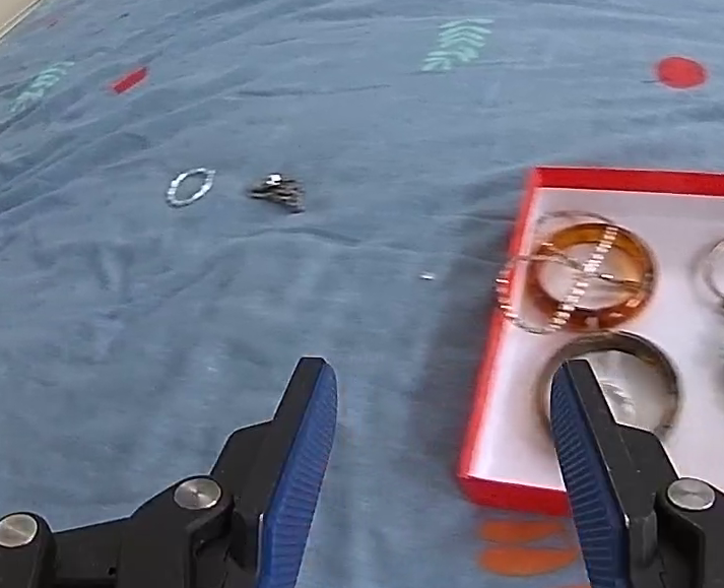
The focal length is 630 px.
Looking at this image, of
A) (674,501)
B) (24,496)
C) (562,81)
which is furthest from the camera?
(562,81)

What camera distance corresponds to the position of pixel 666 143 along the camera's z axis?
0.392m

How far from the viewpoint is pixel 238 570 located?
2.92 inches

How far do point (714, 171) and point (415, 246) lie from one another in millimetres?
209

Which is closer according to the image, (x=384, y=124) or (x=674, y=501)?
(x=674, y=501)

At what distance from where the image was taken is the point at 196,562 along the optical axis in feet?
0.244

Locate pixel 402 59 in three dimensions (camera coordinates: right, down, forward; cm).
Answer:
(3.4, -20.9, 53.1)

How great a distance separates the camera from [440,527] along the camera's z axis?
0.278 meters

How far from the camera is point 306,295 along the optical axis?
38.1 cm

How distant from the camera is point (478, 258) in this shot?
36.8 cm

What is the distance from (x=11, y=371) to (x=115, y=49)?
463 millimetres

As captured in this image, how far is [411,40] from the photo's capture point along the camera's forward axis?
0.549m

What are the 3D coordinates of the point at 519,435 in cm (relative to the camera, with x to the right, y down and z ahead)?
(7.6, 7.1, 29.7)

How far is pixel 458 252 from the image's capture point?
37.4 cm

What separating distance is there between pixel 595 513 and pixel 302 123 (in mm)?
451

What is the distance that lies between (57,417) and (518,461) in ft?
0.948

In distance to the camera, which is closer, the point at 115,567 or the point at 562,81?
the point at 115,567

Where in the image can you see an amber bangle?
(587, 284)

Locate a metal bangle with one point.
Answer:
(617, 386)
